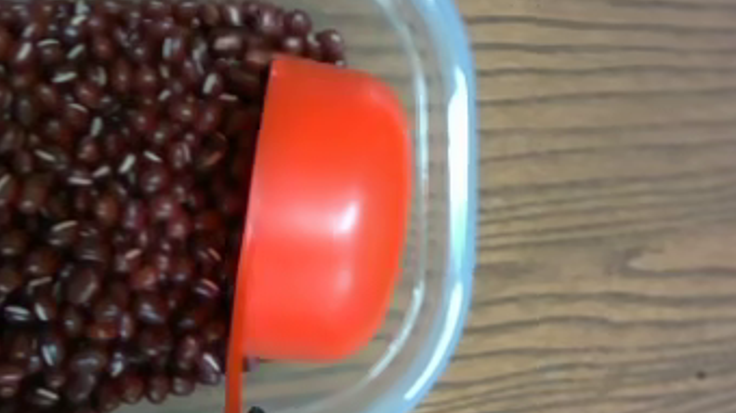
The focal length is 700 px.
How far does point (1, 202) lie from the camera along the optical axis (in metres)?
0.132

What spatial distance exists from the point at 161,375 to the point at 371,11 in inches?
5.11

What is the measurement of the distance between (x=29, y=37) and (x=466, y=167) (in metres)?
0.098

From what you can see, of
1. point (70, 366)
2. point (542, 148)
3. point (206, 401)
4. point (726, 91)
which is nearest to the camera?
point (70, 366)

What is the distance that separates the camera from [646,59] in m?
0.293

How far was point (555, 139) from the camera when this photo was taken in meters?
0.274

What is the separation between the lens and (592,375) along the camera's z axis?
30.2cm

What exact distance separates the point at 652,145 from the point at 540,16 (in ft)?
0.255

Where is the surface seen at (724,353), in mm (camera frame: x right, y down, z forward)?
(159, 68, 344)

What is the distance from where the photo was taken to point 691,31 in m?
0.304

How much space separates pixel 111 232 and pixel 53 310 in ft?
0.070

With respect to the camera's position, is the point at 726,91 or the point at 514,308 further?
the point at 726,91

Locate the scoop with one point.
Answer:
[323,208]

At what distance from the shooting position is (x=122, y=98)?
15.3 cm

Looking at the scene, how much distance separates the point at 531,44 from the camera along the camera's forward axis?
0.262 m

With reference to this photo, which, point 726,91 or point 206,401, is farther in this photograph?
point 726,91

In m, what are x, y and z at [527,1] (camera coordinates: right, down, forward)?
(0.054, -0.071, 0.259)

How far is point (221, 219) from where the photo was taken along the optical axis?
16.3cm
